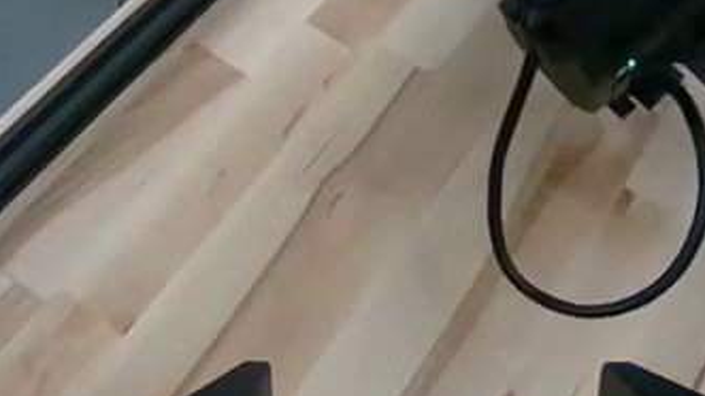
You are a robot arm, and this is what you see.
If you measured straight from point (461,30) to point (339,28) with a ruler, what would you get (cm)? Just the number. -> 7.8
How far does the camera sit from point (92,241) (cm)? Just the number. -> 36.9
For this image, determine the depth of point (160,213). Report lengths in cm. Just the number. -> 37.9
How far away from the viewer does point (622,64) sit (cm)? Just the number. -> 25.8
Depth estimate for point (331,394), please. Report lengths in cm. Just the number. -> 34.0
